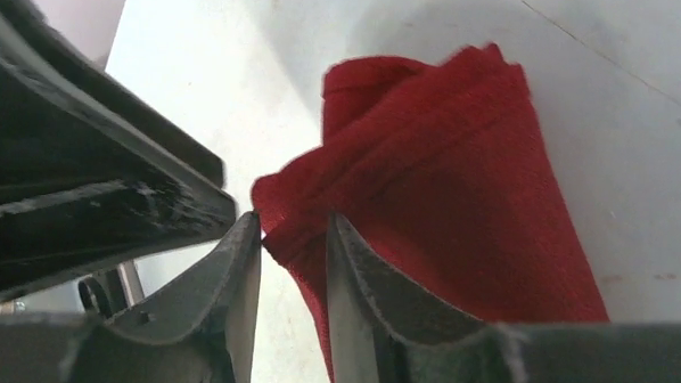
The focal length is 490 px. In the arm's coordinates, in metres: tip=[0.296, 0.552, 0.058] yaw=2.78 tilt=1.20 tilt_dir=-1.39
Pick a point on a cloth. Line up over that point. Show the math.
Cloth: pixel (429, 165)
Spot straight below the gripper: (292, 221)
Offset right in the image ≈ 0.040 m
Offset up in the image ≈ 0.015 m
Image right, in the arm's axes = (cos(yaw), sin(yaw)) = (cos(2.78), sin(2.78)) = (-0.935, 0.354)
Image up, in the arm's axes = (-sin(yaw), cos(yaw)) = (-0.354, -0.935)
Move = offset right · image right + offset up · image up = 0.040 · (-0.935, 0.354) + 0.015 · (-0.354, -0.935) = (-0.043, 0.000) m
Goal = tip + move = (0.296, 0.552) + (-0.043, 0.000) = (0.253, 0.552) m
Distance to move = √((-0.043)² + 0.000²) = 0.043 m
Already lined up (within 0.02 m)? 0.043 ≥ 0.02, so no
